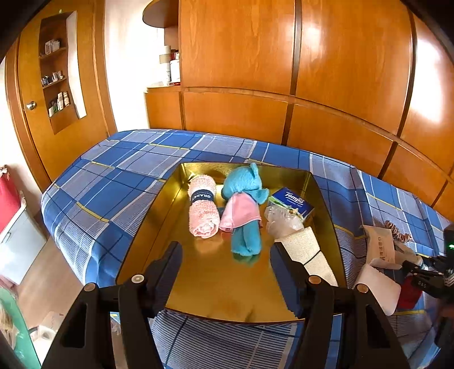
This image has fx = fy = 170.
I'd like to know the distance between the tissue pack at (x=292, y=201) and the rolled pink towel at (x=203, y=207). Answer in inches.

5.9 inches.

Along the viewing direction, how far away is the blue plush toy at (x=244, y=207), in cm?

25.4 centimetres.

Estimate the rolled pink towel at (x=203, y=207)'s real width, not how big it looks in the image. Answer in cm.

4.1 centimetres.

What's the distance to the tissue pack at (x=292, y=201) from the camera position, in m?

0.285 metres.

